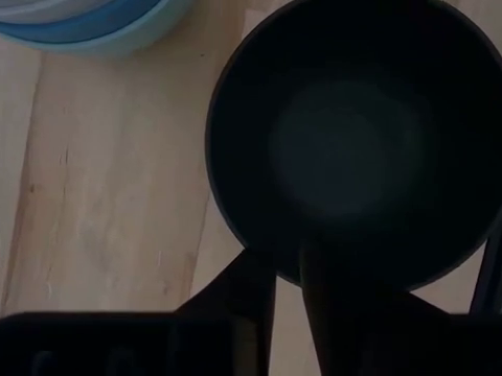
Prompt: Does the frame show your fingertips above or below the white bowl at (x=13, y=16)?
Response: Below

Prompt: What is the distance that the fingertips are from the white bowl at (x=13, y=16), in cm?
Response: Approximately 14.9 cm

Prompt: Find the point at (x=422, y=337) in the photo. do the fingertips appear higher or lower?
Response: Higher

